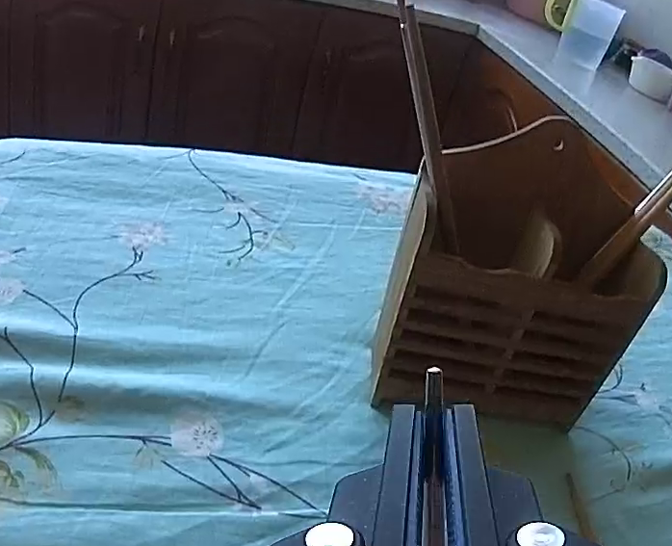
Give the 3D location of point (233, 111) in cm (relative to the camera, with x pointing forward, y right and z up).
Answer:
(143.5, -25.5, 38.9)

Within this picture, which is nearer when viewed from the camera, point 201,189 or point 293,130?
point 201,189

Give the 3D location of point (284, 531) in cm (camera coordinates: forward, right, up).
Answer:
(31.1, -3.1, -14.0)

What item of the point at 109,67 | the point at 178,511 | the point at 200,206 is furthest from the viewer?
the point at 109,67

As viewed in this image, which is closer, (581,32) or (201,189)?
(201,189)

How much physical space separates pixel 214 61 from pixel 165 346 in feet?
3.62

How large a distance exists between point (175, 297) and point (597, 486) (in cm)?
32.9

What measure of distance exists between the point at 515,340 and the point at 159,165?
388 mm

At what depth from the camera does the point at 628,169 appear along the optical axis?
37.01 inches

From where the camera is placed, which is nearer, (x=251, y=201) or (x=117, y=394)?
(x=117, y=394)

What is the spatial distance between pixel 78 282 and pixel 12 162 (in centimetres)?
20.1

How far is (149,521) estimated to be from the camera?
298 mm

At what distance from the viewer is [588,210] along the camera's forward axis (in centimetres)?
37.6

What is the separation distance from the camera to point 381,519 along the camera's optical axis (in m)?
0.08

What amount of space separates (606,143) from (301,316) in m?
0.79

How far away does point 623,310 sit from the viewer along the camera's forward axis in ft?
1.11

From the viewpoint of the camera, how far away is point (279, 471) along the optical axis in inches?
13.64

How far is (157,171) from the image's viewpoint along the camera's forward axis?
56.9cm

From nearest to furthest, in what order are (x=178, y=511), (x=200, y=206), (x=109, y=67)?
1. (x=178, y=511)
2. (x=200, y=206)
3. (x=109, y=67)

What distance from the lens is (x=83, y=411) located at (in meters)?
0.34

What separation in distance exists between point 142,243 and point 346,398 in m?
0.21

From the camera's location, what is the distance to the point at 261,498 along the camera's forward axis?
0.33 meters

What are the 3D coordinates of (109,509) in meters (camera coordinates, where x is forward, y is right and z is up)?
(0.297, -0.126, -0.126)
